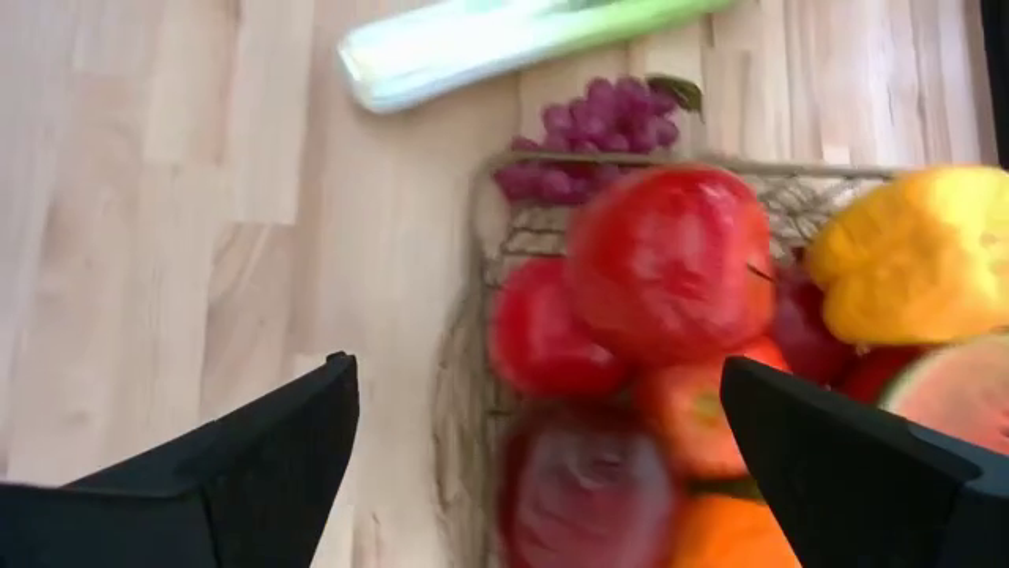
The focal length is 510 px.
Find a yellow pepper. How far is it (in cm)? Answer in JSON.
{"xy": [908, 253], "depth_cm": 20.8}
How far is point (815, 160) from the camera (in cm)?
37.3
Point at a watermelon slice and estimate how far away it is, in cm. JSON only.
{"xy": [948, 393], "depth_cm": 20.4}
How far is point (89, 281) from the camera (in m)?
0.288
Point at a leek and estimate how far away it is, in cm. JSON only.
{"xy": [450, 44], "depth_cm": 30.1}
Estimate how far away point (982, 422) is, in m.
0.198
